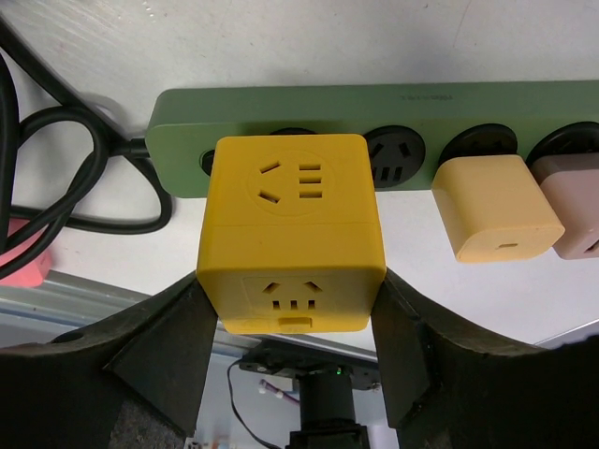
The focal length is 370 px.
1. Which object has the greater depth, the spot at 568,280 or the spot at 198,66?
spot at 568,280
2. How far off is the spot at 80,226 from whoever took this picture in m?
0.232
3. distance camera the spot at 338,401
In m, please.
0.394
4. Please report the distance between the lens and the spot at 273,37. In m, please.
0.158
